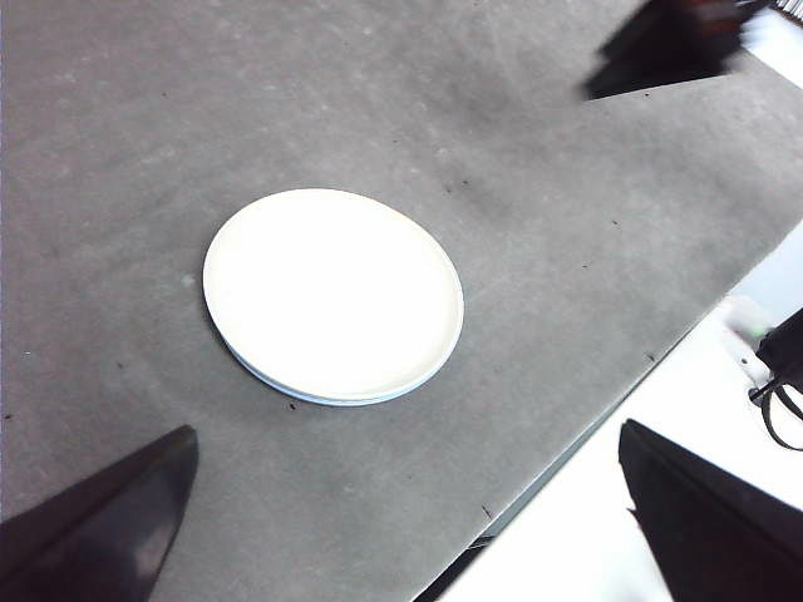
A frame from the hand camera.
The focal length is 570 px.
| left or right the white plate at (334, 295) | Left |
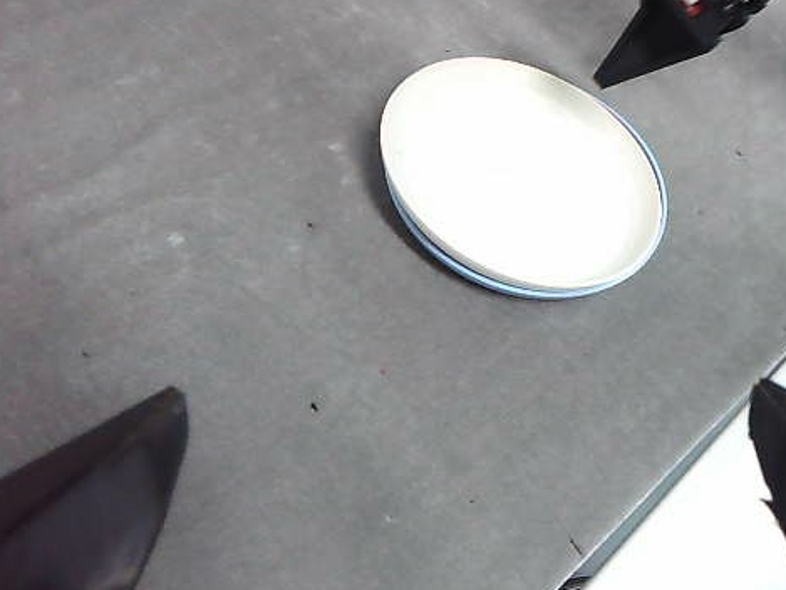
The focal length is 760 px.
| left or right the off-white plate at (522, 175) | Right |
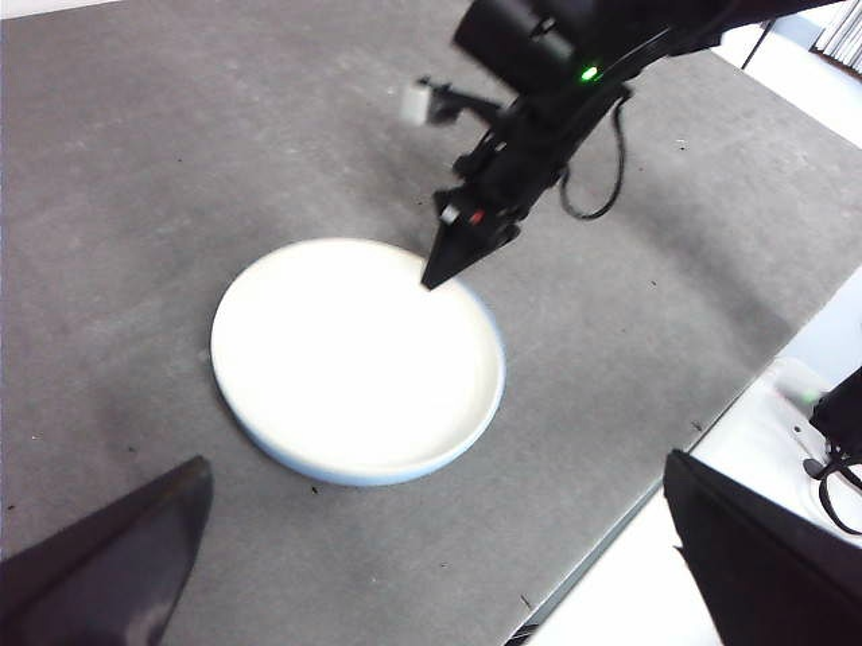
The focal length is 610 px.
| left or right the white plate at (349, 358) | Left |
